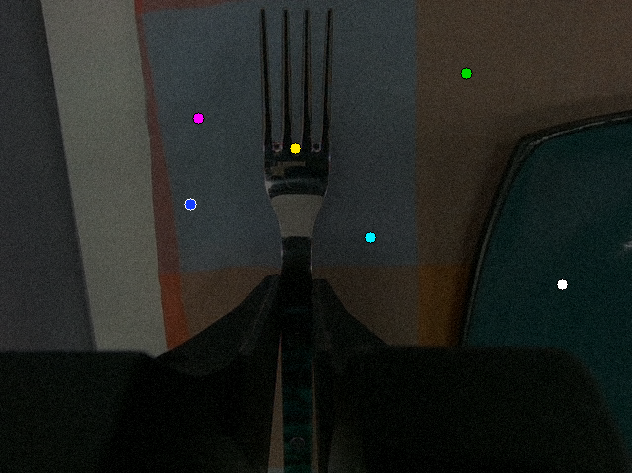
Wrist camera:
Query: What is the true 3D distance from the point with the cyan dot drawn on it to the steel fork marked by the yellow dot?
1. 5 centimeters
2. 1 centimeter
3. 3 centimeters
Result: 1
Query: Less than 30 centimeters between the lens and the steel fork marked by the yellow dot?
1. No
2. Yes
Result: 2
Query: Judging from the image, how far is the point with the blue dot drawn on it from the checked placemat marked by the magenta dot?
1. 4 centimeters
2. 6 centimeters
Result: 1
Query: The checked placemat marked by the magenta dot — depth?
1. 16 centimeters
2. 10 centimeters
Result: 1
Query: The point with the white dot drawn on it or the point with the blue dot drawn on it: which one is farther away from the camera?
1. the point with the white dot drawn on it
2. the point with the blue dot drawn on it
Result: 2
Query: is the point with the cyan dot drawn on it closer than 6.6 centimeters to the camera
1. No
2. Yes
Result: 1
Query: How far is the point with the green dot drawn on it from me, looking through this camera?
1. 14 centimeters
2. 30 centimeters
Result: 1
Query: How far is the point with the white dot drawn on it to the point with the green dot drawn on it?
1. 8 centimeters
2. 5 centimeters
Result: 1
